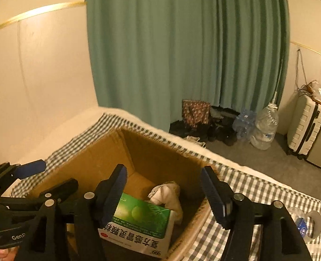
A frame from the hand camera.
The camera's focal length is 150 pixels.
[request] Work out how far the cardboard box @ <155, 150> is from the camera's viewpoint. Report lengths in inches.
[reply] About 10.0 in
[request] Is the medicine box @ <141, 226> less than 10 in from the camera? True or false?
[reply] True
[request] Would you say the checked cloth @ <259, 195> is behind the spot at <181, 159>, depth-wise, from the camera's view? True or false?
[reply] True
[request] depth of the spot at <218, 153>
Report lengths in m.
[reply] About 1.217 m
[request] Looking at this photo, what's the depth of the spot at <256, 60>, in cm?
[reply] About 130.4 cm
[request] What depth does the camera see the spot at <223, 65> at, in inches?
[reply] About 63.6 in
